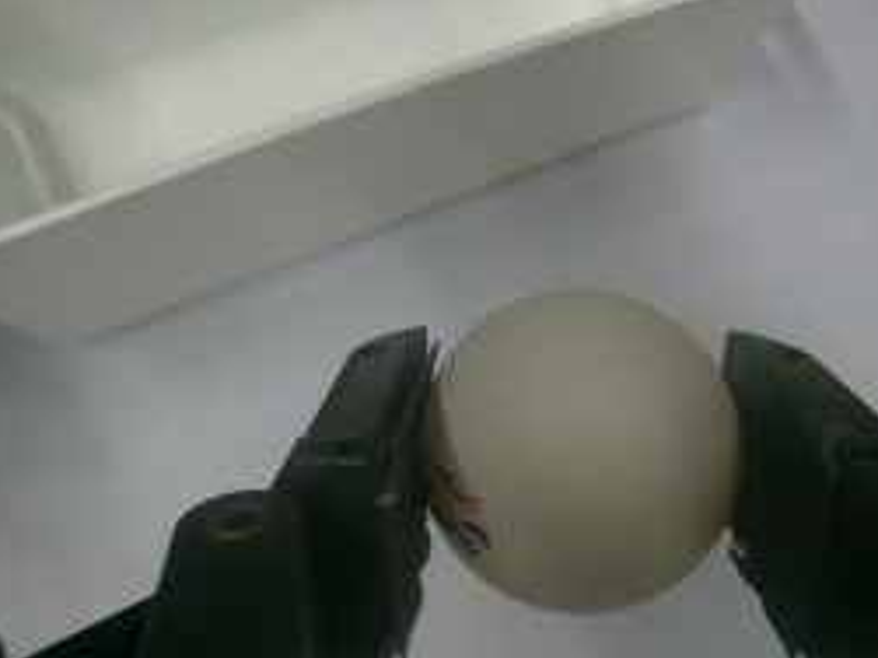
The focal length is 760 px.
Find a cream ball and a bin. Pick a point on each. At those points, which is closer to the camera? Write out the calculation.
Cream ball: at (582, 449), depth ≈ 8.3 cm
Bin: at (285, 92), depth ≈ 28.1 cm
Compare the depths: 8.3 < 28.1
Answer: cream ball
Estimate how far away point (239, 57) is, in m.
0.281
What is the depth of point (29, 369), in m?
0.251
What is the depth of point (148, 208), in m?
0.181
